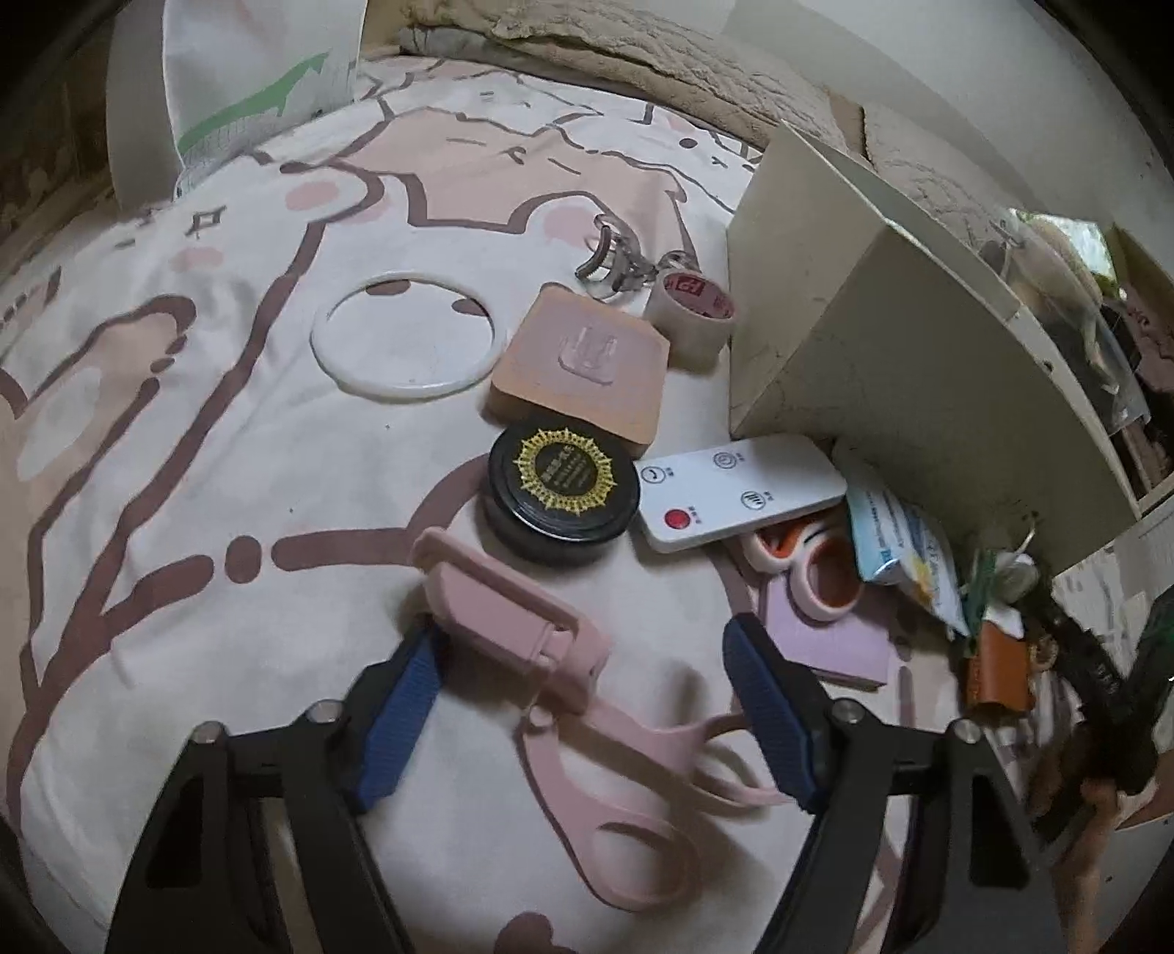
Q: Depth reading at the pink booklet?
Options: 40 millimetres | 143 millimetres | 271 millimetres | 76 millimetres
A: 143 millimetres
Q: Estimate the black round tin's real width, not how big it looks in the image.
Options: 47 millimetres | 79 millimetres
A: 47 millimetres
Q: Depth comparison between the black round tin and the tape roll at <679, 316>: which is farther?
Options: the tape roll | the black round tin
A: the tape roll
